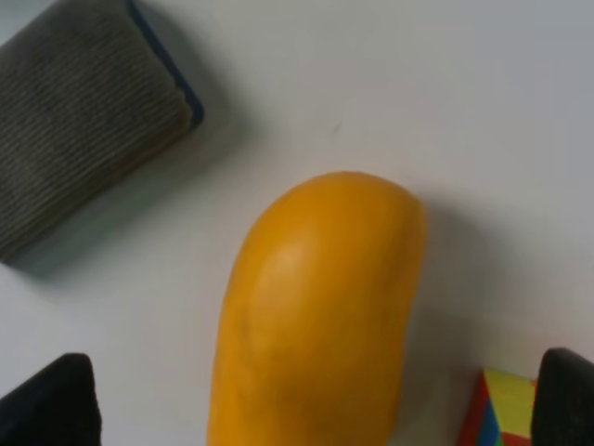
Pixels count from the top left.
Depth to the cube, please.

About 20.2 centimetres.

Where along the depth axis is the point at column 538, row 125, counting from the camera?

Approximately 21.9 centimetres.

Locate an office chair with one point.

I'd need a view that shows the office chair, and this one doesn't.

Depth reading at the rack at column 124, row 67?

No rack in view, so I can't say.

Estimate, in the real 3D scene, the distance from the point at column 484, row 104 to the point at column 547, row 149.

About 3.0 centimetres apart.

